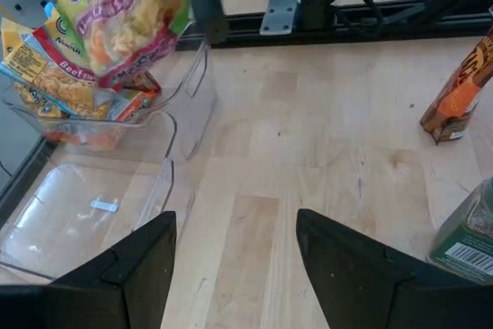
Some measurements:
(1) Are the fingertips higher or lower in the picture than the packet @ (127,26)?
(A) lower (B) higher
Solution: (A)
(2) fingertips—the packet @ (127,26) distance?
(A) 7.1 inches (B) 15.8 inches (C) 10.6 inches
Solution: (C)
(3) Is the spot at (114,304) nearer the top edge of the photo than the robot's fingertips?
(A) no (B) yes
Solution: (A)
